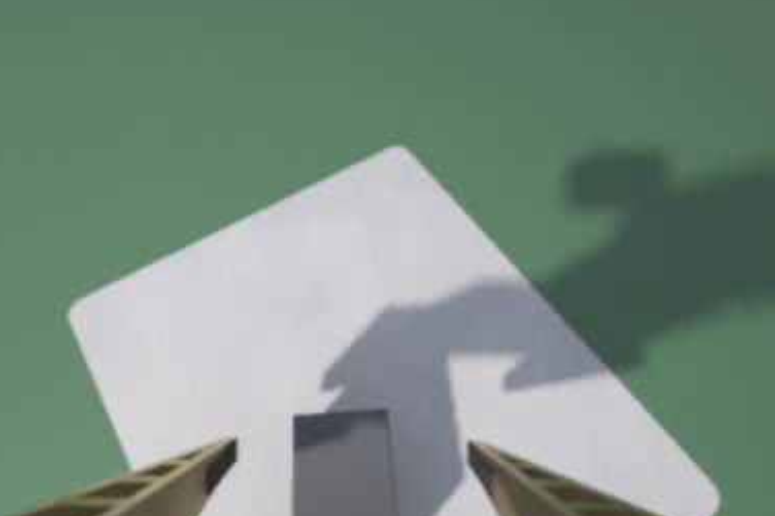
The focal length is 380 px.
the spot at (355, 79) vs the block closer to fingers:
The block.
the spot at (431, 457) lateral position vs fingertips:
0.040 metres right.
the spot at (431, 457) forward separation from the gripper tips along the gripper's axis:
0.046 metres.
